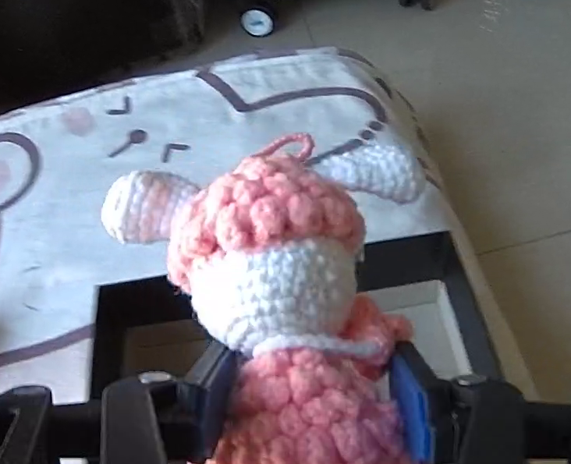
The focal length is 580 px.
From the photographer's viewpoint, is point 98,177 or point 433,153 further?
point 433,153

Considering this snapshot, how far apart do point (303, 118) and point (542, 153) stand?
1.137 ft

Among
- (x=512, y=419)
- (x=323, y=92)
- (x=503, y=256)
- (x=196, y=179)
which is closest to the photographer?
(x=512, y=419)

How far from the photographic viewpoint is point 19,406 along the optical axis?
0.267ft

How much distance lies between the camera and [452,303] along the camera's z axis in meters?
0.322

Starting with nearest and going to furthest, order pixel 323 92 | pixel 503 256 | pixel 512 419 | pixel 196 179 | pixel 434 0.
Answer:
pixel 512 419 < pixel 196 179 < pixel 323 92 < pixel 503 256 < pixel 434 0

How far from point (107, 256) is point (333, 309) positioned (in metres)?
0.319

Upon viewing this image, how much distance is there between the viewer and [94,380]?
0.277 m

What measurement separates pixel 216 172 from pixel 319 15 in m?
0.561

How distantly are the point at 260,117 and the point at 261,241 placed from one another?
1.226 feet

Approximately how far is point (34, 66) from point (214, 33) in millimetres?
293

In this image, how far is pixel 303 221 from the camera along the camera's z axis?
5.18 inches

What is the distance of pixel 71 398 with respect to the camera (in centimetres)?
34.2

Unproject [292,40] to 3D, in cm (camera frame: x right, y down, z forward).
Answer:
(1.0, -30.0, 87.7)

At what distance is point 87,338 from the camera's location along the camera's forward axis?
37.3 cm

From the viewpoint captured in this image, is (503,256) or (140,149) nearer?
(140,149)

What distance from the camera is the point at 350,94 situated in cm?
49.5

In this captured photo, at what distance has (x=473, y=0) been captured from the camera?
891mm

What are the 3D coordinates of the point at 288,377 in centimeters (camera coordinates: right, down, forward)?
(0.0, 3.0, 11.8)

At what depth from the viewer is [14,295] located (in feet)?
1.326

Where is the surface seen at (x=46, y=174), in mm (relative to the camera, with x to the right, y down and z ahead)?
(-214, -50, 487)

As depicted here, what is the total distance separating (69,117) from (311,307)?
469 mm

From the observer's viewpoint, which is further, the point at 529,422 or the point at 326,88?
the point at 326,88
